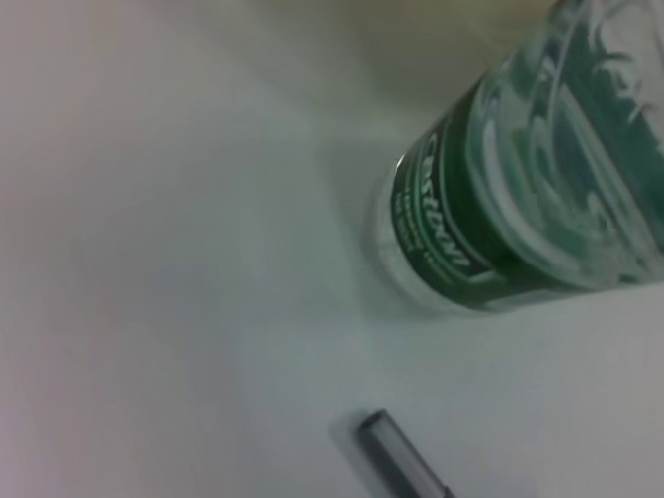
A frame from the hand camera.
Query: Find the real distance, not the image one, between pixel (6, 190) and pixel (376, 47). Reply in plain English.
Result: That's roughly 13.4 cm.
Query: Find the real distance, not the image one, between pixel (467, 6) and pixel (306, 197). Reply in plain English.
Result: That's roughly 9.6 cm.
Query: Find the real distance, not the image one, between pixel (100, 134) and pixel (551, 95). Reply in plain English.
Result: That's roughly 14.8 cm.
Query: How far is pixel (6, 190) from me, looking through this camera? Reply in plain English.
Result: 20.6 cm.
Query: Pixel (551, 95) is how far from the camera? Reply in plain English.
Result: The camera is 12.2 cm from pixel (551, 95).
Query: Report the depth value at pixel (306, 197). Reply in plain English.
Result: 22.6 cm or so.
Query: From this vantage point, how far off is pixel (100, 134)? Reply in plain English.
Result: About 21.5 cm from the camera.
